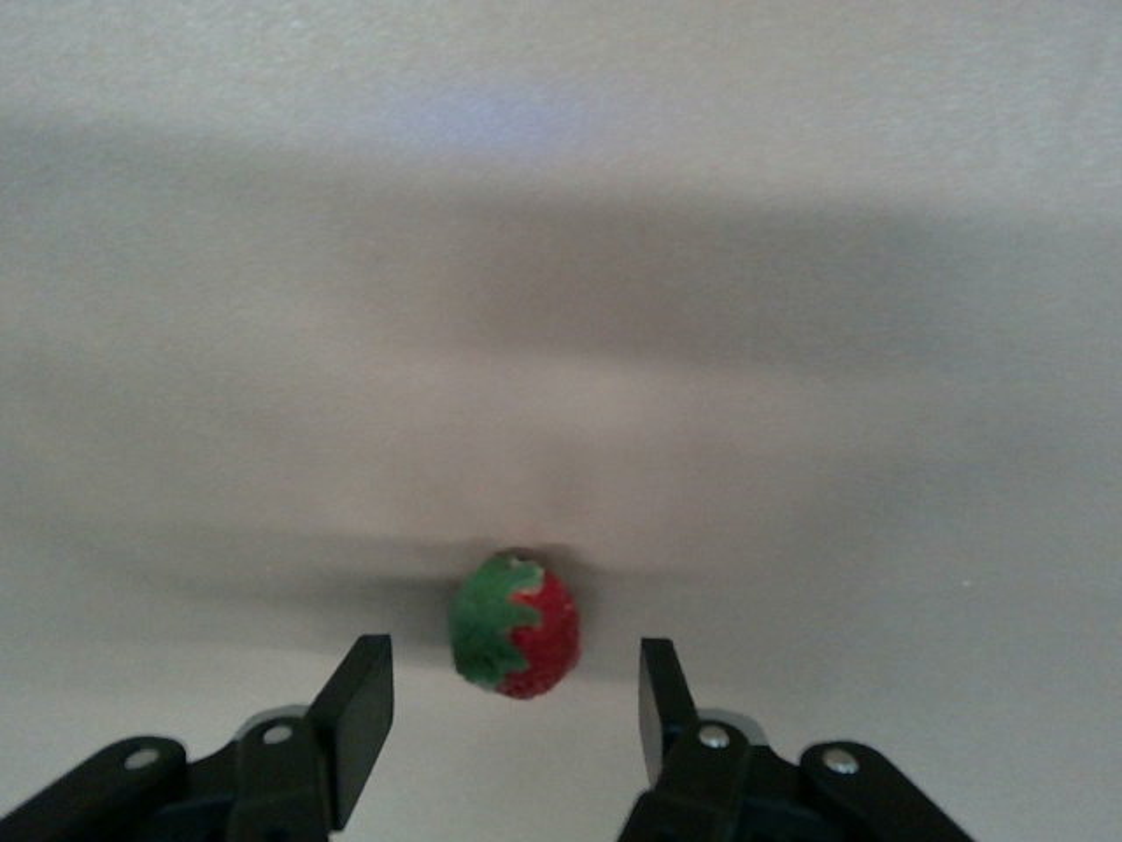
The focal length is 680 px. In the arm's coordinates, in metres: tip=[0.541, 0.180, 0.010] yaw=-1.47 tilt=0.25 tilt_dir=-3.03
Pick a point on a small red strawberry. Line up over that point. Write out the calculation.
Small red strawberry: pixel (512, 621)
Going straight down, the gripper lands at: (520, 670)
Error right in the picture ≈ -0.001 m
Error up in the picture ≈ 0.019 m
Picture right, in the arm's axes = (cos(yaw), sin(yaw)) = (cos(-1.47), sin(-1.47)) = (0.101, -0.995)
Picture up, in the arm's axes = (-sin(yaw), cos(yaw)) = (0.995, 0.101)
Move = error right × picture right + error up × picture up = -0.001 × (0.101, -0.995) + 0.019 × (0.995, 0.101) = (0.019, 0.003) m
New position = tip + move = (0.541, 0.180) + (0.019, 0.003) = (0.560, 0.183) m
Length of the move = √(0.019² + 0.003²) = 0.019 m
Lined up before the move (within 0.02 m)? 0.019 < 0.02, so yes
